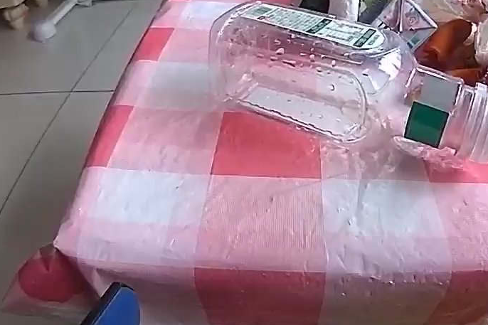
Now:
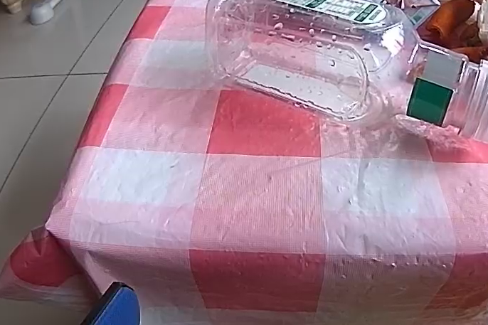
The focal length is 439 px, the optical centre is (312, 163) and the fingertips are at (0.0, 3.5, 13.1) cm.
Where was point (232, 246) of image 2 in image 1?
[235, 265]
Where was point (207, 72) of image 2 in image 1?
[210, 94]
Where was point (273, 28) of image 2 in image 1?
[275, 53]
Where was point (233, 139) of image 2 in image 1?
[236, 161]
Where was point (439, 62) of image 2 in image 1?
[436, 85]
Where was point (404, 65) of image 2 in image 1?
[402, 89]
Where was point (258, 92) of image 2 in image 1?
[260, 115]
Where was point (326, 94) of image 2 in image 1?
[326, 117]
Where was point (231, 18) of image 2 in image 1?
[234, 43]
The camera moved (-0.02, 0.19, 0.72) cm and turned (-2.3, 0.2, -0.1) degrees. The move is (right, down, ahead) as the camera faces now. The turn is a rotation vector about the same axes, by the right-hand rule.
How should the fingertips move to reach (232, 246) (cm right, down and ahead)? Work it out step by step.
Same point in image 1: (235, 265)
Lens distortion: small
Corrected for the turn = (235, 265) rotated by (2.3, -0.2, 0.1) degrees = (234, 247)
Parallax in x = 234 − 232 = 2 px, too small to triangulate
Estimated depth ≈ 17.3 cm
Right of the camera = (x − centre x) × depth / focal length = (232 − 312) × 17.3 / 439 = -3.2 cm
Down from the camera = (y − centre y) × depth / focal length = (246 − 163) × 17.3 / 439 = 3.3 cm
From the fingertips = (right, down, depth) − fingertips = (-3.2, 3.3, 17.3) − (0.0, 3.5, 13.1) = (-3.2, -0.2, 4.2) cm
Between the fingers? no
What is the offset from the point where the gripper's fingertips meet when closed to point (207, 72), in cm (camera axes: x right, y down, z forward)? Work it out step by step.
Same point in image 1: (210, 94)
Lens distortion: small
Corrected for the turn = (210, 94) rotated by (2.3, -0.2, 0.1) degrees = (208, 76)
Parallax in y = 76 − 72 = 4 px, too small to triangulate
Estimated depth ≈ 25.5 cm
Right of the camera ≈ -6.3 cm
Down from the camera ≈ -5.5 cm
From the fingertips = (right, down, depth) − fingertips = (-6.3, -5.5, 25.5) − (0.0, 3.5, 13.1) = (-6.3, -9.0, 12.4) cm
Between the fingers? no
